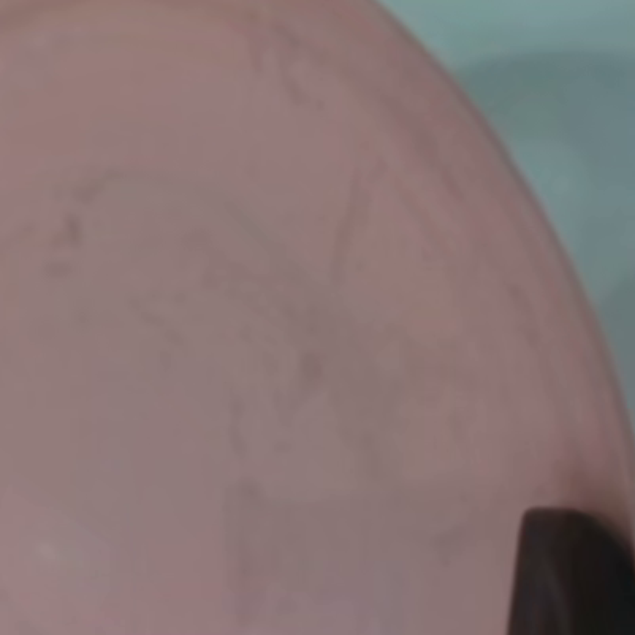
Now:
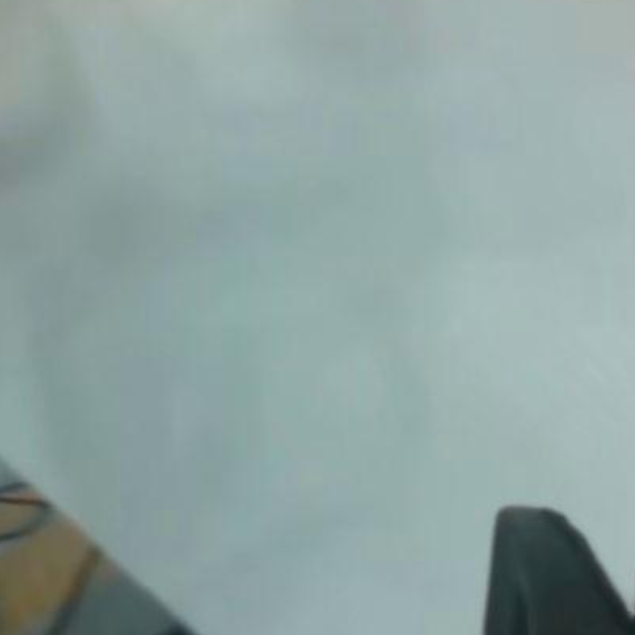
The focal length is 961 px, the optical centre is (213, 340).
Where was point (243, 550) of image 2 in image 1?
out of view
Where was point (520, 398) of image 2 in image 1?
out of view
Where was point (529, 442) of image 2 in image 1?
out of view
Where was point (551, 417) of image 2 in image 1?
out of view
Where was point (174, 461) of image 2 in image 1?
out of view
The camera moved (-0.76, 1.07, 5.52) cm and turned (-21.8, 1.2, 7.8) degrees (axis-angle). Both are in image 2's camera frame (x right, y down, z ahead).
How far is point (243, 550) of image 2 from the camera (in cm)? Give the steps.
Same point in image 1: out of view, so can't triangulate
Depth by eye ~ 32.9 cm
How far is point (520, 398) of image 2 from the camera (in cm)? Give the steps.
Same point in image 1: out of view, so can't triangulate
Depth by eye ~ 23.8 cm
